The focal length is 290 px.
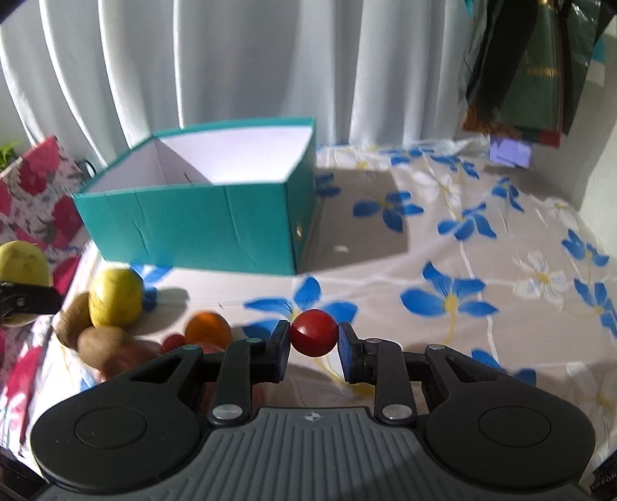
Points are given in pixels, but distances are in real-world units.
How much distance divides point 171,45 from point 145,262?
15.45 inches

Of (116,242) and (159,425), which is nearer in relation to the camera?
(159,425)

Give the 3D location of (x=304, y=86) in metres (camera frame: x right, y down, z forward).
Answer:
(-0.017, -0.331, 0.472)

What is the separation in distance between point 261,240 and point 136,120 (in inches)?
16.86

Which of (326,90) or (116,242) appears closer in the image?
(116,242)

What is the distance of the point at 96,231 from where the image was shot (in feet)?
0.944

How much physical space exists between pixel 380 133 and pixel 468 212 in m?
0.271

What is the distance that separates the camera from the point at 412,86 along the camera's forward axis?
1.516 ft

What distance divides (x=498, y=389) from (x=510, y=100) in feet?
1.354

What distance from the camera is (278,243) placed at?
267mm

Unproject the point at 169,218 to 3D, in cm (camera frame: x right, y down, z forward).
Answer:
(-14.3, -4.3, 25.9)

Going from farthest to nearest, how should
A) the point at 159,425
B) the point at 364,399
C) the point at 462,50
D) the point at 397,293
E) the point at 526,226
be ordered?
the point at 462,50 → the point at 526,226 → the point at 397,293 → the point at 364,399 → the point at 159,425

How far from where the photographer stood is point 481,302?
0.847 feet

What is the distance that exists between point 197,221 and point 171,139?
25.2 centimetres

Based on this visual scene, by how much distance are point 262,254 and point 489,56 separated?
14.89 inches

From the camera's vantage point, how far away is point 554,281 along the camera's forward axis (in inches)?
10.54

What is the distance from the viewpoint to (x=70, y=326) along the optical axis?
8.20 inches

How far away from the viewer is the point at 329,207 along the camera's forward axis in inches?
15.32

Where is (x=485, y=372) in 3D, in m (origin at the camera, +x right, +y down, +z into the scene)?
(0.050, 0.032, 0.068)

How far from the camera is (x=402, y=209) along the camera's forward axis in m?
0.381

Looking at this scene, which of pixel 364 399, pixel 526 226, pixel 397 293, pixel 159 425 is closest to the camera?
pixel 159 425

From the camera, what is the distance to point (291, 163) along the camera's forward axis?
0.417 meters

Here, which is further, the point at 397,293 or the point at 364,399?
the point at 397,293
